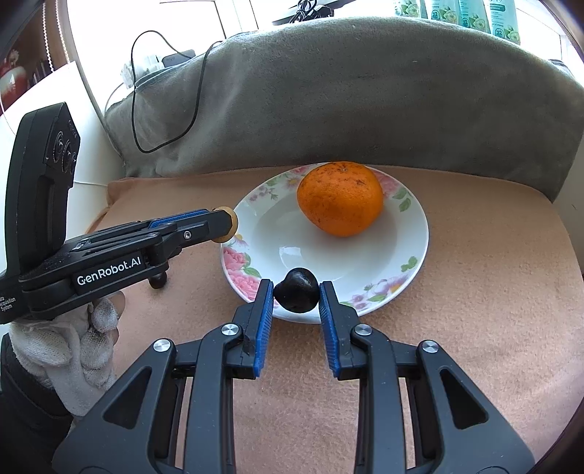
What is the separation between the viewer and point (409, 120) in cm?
18.7

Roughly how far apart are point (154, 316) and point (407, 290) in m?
0.241

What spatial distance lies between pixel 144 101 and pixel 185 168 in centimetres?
13.4

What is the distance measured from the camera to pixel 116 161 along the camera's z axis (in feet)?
1.310

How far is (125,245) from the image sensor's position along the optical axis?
0.242 ft

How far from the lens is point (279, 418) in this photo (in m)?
0.110

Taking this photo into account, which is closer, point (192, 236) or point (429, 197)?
point (192, 236)

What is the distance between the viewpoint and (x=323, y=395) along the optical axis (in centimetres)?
11.8

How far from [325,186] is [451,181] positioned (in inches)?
6.40

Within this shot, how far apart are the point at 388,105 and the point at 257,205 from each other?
0.558 feet

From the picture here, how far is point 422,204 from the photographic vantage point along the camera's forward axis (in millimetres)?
203

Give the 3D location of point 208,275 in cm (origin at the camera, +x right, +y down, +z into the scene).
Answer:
(-8.6, 4.6, 21.2)

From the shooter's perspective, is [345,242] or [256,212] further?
[256,212]

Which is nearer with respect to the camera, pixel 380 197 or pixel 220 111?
pixel 380 197

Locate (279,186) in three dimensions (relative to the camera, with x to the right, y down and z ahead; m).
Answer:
(-0.016, -0.048, 0.244)

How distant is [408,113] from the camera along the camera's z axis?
182mm

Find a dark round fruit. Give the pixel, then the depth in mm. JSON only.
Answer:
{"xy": [296, 294], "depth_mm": 112}

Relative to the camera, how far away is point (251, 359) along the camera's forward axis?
6.6 centimetres
